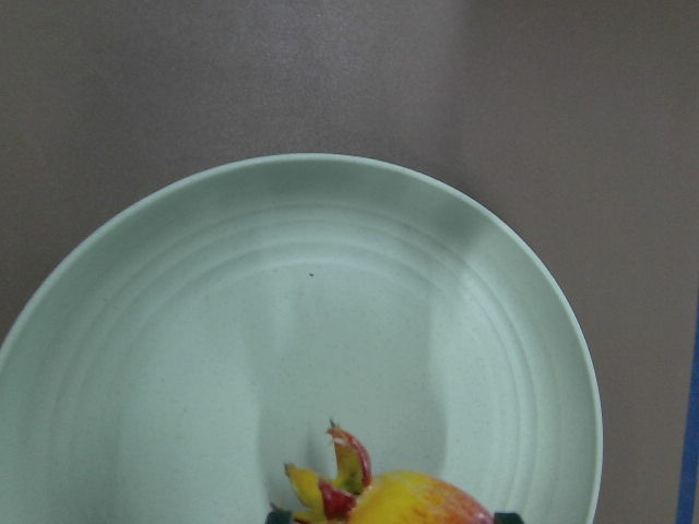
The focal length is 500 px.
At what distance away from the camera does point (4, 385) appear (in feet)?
0.518

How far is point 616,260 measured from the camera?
0.235m

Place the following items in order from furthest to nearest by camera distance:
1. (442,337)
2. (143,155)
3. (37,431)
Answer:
(442,337) → (143,155) → (37,431)

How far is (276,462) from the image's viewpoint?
19.6cm

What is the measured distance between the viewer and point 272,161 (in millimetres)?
177

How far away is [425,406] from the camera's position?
210mm

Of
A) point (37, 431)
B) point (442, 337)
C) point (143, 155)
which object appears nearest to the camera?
point (37, 431)

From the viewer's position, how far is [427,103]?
0.702 ft

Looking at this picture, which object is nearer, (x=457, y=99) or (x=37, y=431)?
(x=37, y=431)

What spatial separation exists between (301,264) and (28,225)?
0.327 ft

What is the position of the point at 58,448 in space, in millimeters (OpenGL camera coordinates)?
(-99, -64, -171)

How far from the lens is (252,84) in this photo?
0.198 meters

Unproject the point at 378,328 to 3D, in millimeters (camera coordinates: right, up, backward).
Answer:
(12, -28, -205)

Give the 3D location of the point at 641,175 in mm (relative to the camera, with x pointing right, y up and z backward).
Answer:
(138, 40, -237)

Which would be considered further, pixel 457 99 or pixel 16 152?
pixel 457 99

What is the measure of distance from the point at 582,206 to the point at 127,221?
0.192 meters

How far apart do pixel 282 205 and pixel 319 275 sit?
0.032 metres

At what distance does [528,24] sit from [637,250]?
4.56 inches

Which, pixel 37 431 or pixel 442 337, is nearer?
pixel 37 431

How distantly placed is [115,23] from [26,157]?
0.059m

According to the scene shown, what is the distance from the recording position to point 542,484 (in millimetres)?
209

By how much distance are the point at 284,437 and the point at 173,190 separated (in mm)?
102

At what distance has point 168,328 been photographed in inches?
7.29
